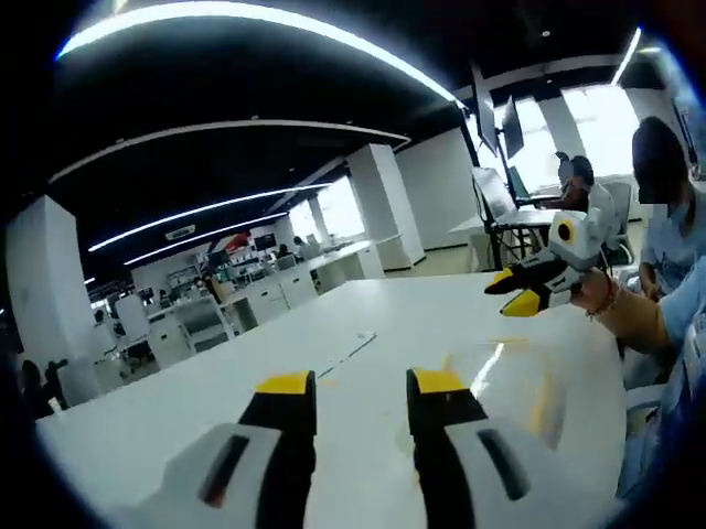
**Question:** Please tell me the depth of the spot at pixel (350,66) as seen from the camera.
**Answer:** About 1.99 m.

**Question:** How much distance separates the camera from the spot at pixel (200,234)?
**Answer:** About 4.78 m.

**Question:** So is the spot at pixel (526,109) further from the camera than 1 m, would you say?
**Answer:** Yep.

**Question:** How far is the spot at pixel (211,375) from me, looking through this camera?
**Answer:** About 0.56 m.

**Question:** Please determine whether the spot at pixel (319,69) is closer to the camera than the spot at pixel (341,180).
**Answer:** Yep.

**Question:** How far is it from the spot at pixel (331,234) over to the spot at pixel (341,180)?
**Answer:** About 1.38 m.

